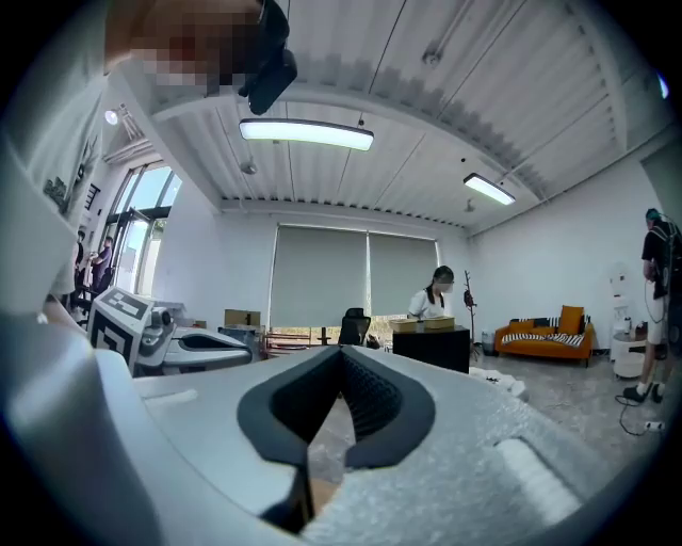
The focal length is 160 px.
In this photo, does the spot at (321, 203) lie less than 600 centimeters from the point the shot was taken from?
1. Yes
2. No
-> 1. Yes
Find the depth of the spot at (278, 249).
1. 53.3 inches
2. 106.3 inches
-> 2. 106.3 inches
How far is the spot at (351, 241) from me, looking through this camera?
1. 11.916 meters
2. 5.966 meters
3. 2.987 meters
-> 3. 2.987 meters
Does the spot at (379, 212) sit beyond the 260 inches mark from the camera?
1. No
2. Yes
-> 1. No
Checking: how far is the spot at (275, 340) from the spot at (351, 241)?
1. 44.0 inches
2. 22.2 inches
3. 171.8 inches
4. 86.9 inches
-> 4. 86.9 inches
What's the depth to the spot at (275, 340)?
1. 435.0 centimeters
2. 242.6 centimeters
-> 2. 242.6 centimeters
